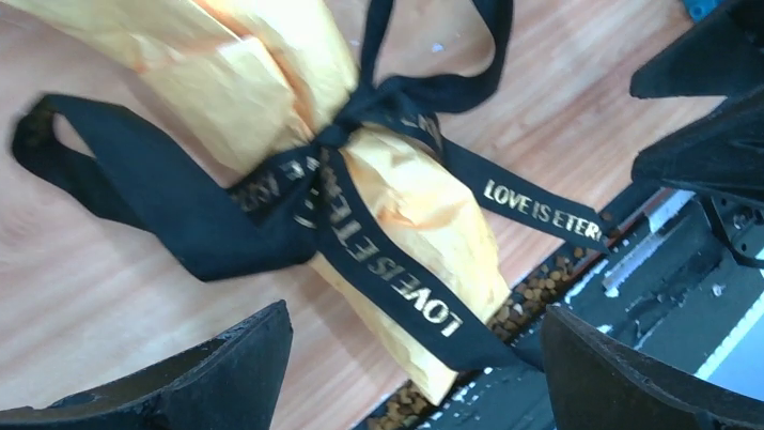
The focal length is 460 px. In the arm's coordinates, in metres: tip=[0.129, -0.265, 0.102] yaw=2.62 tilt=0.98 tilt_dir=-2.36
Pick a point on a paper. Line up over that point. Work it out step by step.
Paper: pixel (246, 63)
Spot straight below the gripper: (380, 307)
Gap right in the picture ~ -0.053 m
Gap up in the picture ~ 0.087 m
Picture right, in the arm's axes = (cos(yaw), sin(yaw)) = (cos(2.62), sin(2.62)) = (-0.867, 0.498)
Picture up, in the arm's axes = (-sin(yaw), cos(yaw)) = (-0.498, -0.867)
Move = gap right * picture right + gap up * picture up = -0.053 * (-0.867, 0.498) + 0.087 * (-0.498, -0.867) = (0.003, -0.102) m
Goal = tip + move = (0.129, -0.265) + (0.003, -0.102) = (0.132, -0.367) m
Distance to move = sqrt(0.003**2 + (-0.102)**2) = 0.102 m
Lined up before moving (within 0.02 m)? 0.102 >= 0.02, so no
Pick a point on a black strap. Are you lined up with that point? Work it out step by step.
Black strap: pixel (299, 230)
Spot straight below the gripper: (380, 307)
Gap right in the picture ~ -0.032 m
Gap up in the picture ~ 0.029 m
Picture right, in the arm's axes = (cos(yaw), sin(yaw)) = (cos(2.62), sin(2.62)) = (-0.867, 0.498)
Picture up, in the arm's axes = (-sin(yaw), cos(yaw)) = (-0.498, -0.867)
Move = gap right * picture right + gap up * picture up = -0.032 * (-0.867, 0.498) + 0.029 * (-0.498, -0.867) = (0.013, -0.041) m
Goal = tip + move = (0.129, -0.265) + (0.013, -0.041) = (0.142, -0.306) m
Distance to move = sqrt(0.013**2 + (-0.041)**2) = 0.043 m
Lined up (within 0.02 m)? 0.043 >= 0.02, so no
